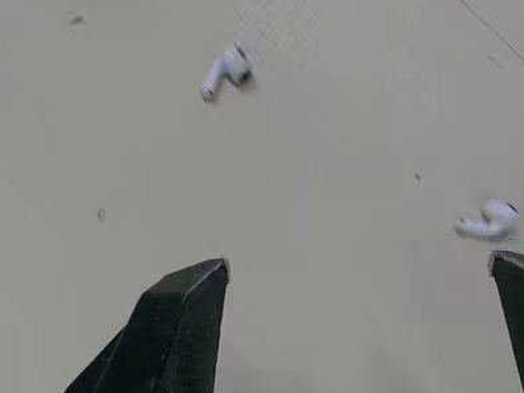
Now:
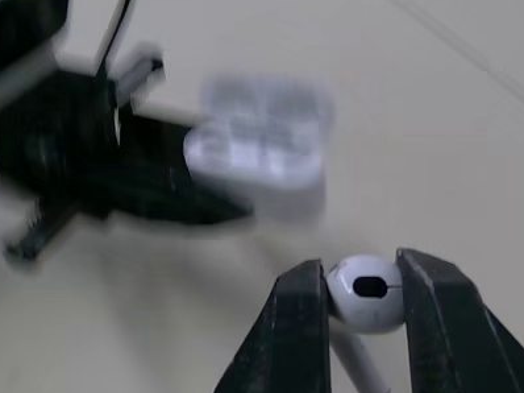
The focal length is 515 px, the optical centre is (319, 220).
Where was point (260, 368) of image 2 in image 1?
on the gripper
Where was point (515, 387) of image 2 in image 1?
on the gripper
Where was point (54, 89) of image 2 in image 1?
out of view
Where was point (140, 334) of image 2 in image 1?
out of view
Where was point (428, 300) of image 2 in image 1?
on the gripper
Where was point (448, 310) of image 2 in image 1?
on the gripper
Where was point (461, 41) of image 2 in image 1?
out of view
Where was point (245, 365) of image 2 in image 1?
on the gripper
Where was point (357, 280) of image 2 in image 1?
moved
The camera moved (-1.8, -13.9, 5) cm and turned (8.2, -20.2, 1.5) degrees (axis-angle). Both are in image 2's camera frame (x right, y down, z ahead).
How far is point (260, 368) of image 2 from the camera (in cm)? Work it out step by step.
Same point in image 1: it moves with the camera, so can't triangulate
Estimated depth ~ 6.7 cm
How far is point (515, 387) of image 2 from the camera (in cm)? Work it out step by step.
Same point in image 1: it moves with the camera, so can't triangulate
Estimated depth ~ 6.4 cm
